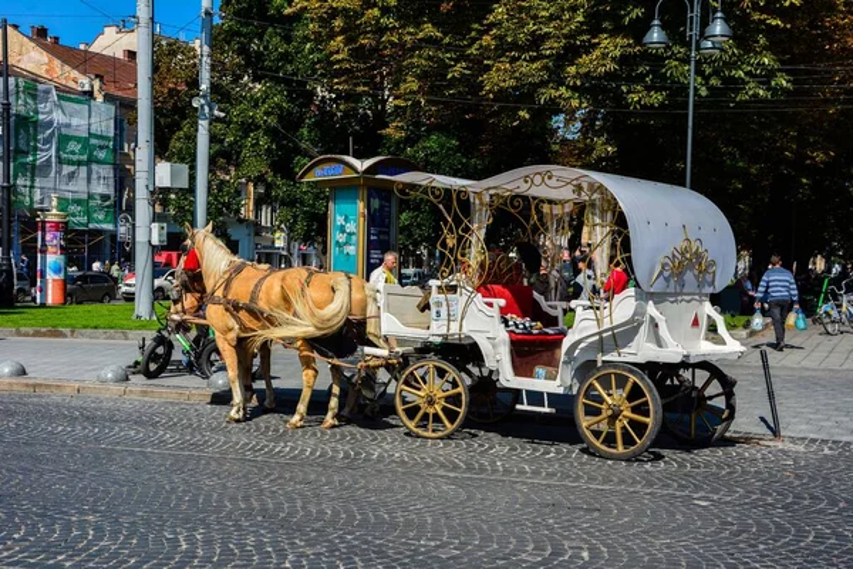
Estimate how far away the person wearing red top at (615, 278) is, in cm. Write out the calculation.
Edges: (619, 260), (605, 297)
Physical span ≈ 38.8 cm
Span in pixels = √((619 - 605)² + (297 - 260)²) = 40 px
Focal length ≈ 1050 px
Distance = focal length × physical span / span in pixels = 1050 × 38.8 / 40 = 1018.5 cm
